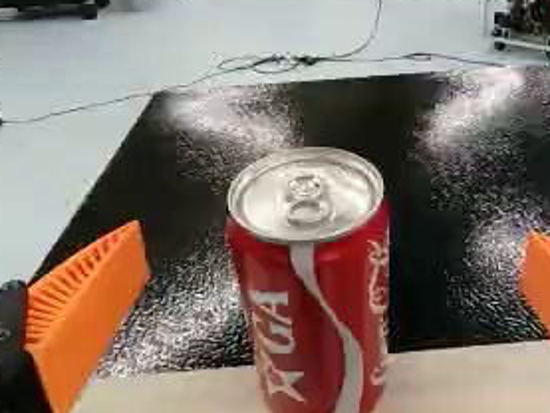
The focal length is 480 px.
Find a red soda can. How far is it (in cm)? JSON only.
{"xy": [310, 294], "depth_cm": 15.3}
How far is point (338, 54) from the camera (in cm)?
294.0
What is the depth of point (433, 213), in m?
0.319
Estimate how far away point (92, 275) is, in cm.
14.3
